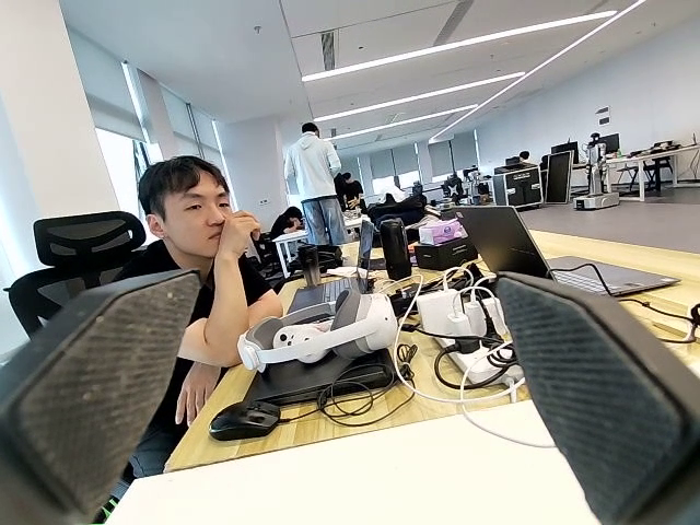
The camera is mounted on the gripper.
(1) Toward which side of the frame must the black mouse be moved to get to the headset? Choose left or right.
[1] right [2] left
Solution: [1]
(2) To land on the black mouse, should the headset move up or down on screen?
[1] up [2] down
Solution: [2]
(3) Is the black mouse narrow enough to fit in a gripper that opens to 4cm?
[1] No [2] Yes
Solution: [1]
